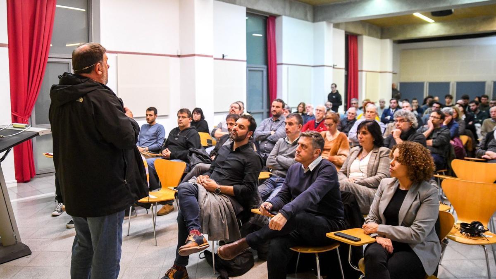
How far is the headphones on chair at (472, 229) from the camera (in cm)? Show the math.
Endpoints: (459, 229), (488, 229)
Physical size: about 21.8 cm
Apparent size = 488 - 459 = 29 px
Focal length: about 420 px
Depth = focal length * physical size / apparent size = 420 * 21.8 / 29 = 315.7 cm
